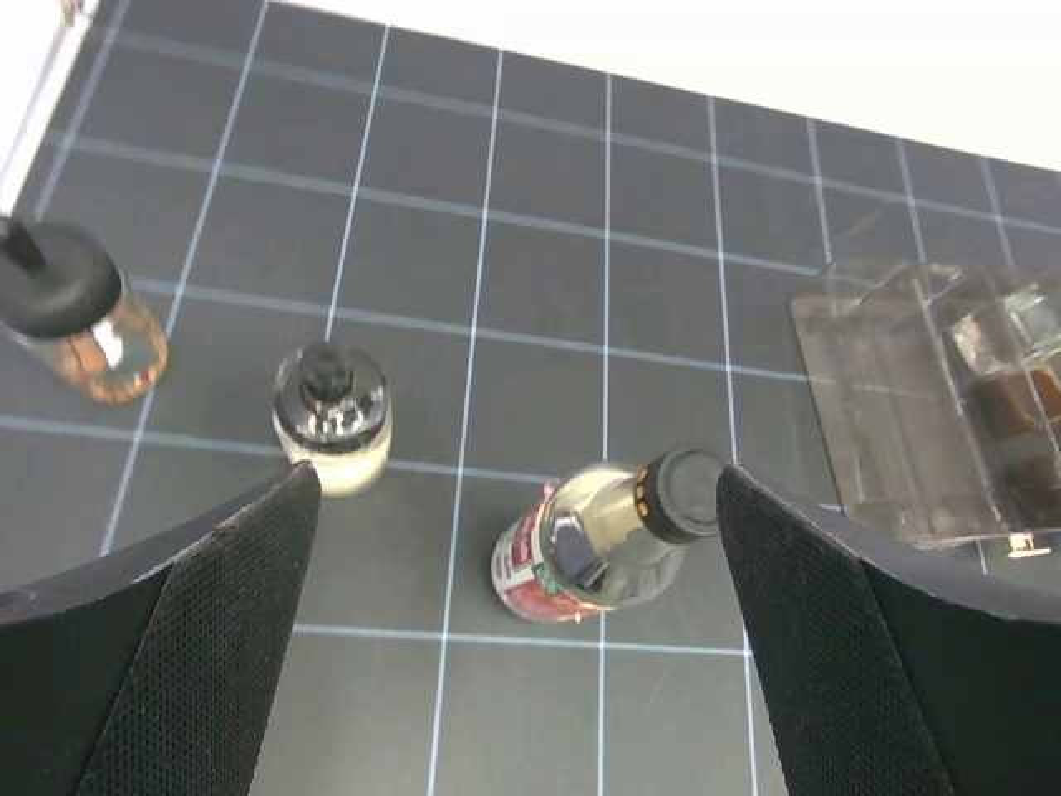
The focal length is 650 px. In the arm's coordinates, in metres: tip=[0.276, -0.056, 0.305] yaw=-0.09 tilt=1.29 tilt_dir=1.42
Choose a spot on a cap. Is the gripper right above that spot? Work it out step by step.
Cap: at (675, 485)
Going straight down, the gripper lands at: (422, 608)
Error right in the picture ≈ 0.061 m
Error up in the picture ≈ 0.016 m
Picture right, in the arm's axes = (cos(yaw), sin(yaw)) = (cos(-0.09), sin(-0.09)) = (0.996, -0.090)
Picture up, in the arm's axes = (-sin(yaw), cos(yaw)) = (0.090, 0.996)
Move = error right × picture right + error up × picture up = 0.061 × (0.996, -0.090) + 0.016 × (0.090, 0.996) = (0.062, 0.010) m
New position = tip + move = (0.276, -0.056) + (0.062, 0.010) = (0.338, -0.046) m
Length of the move = √(0.062² + 0.010²) = 0.063 m
Lined up (within 0.02 m)? 0.063 ≥ 0.02, so no
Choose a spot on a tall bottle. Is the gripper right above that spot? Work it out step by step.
Tall bottle: at (599, 548)
Going straight down, the gripper lands at: (422, 608)
Error right in the picture ≈ 0.058 m
Error up in the picture ≈ 0.007 m
Picture right, in the arm's axes = (cos(yaw), sin(yaw)) = (cos(-0.09), sin(-0.09)) = (0.996, -0.090)
Picture up, in the arm's axes = (-sin(yaw), cos(yaw)) = (0.090, 0.996)
Move = error right × picture right + error up × picture up = 0.058 × (0.996, -0.090) + 0.007 × (0.090, 0.996) = (0.058, 0.002) m
New position = tip + move = (0.276, -0.056) + (0.058, 0.002) = (0.334, -0.054) m
Length of the move = √(0.058² + 0.002²) = 0.058 m
Lined up (within 0.02 m)? 0.058 ≥ 0.02, so no
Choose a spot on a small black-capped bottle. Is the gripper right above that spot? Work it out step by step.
Small black-capped bottle: at (334, 422)
Going straight down, the gripper lands at: (422, 608)
Error right in the picture ≈ -0.057 m
Error up in the picture ≈ 0.078 m
Picture right, in the arm's axes = (cos(yaw), sin(yaw)) = (cos(-0.09), sin(-0.09)) = (0.996, -0.090)
Picture up, in the arm's axes = (-sin(yaw), cos(yaw)) = (0.090, 0.996)
Move = error right × picture right + error up × picture up = -0.057 × (0.996, -0.090) + 0.078 × (0.090, 0.996) = (-0.050, 0.083) m
New position = tip + move = (0.276, -0.056) + (-0.050, 0.083) = (0.226, 0.027) m
Length of the move = √((-0.050)² + 0.083²) = 0.097 m
Lined up (within 0.02 m)? 0.097 ≥ 0.02, so no
